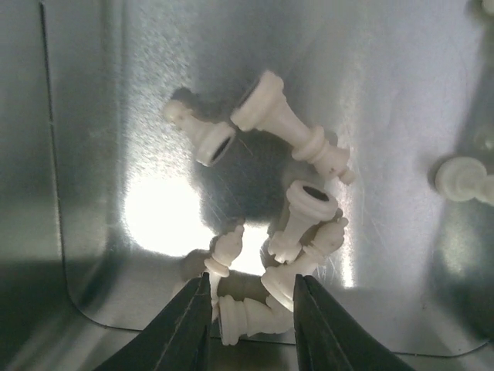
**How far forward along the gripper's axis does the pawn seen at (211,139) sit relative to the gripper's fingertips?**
2.3 cm from the fingertips.

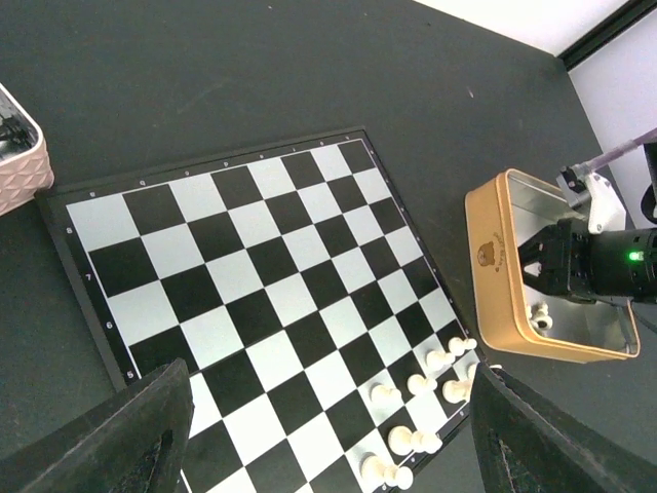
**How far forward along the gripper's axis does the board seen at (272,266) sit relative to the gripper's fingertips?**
19.1 cm from the fingertips.

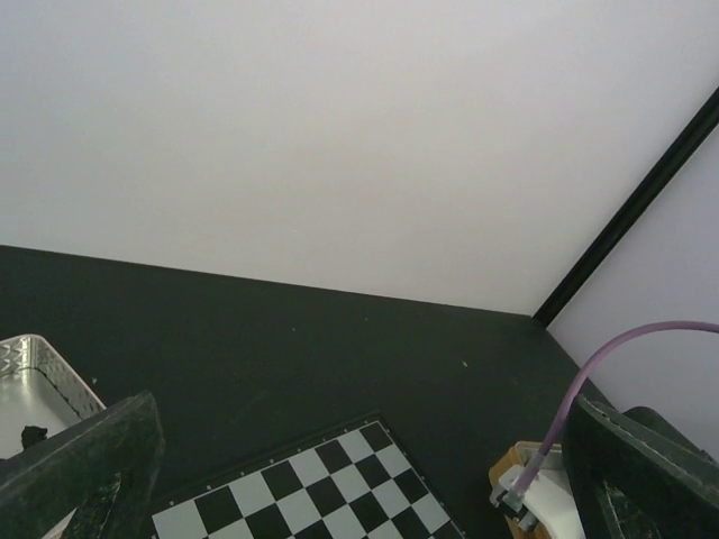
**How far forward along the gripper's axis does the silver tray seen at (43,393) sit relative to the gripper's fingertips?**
23.3 cm from the fingertips.

